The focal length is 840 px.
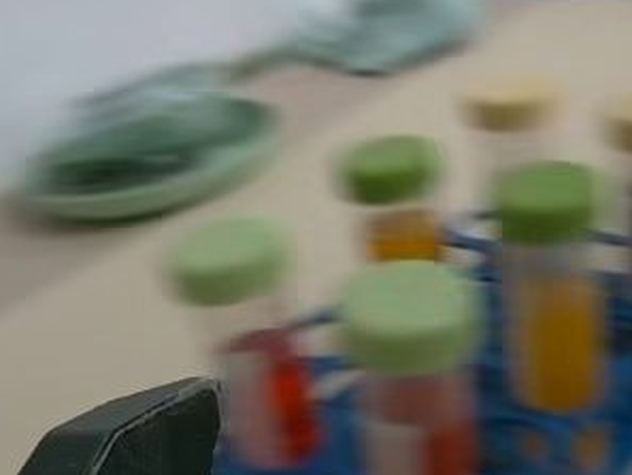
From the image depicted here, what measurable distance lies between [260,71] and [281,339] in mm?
623

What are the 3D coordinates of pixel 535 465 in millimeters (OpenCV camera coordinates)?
(69, 73, 255)

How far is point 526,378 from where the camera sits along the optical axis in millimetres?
258

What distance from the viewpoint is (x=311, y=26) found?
834 mm

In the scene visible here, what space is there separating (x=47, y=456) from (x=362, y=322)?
0.137 m

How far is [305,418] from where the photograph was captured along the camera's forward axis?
264mm

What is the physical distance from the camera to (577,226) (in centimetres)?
23.1

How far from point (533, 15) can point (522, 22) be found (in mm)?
19

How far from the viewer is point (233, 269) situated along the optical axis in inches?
9.32

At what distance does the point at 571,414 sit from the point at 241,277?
116mm

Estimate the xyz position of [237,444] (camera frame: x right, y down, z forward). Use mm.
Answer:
(-25, 66, 265)

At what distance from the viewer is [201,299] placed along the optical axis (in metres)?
0.239

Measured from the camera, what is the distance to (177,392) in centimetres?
9.1

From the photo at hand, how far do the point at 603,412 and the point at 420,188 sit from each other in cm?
10.0

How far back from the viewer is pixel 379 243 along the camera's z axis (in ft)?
0.960

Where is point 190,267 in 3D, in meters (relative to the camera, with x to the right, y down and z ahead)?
(-0.033, 0.009, 0.235)

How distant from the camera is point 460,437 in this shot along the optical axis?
0.221m
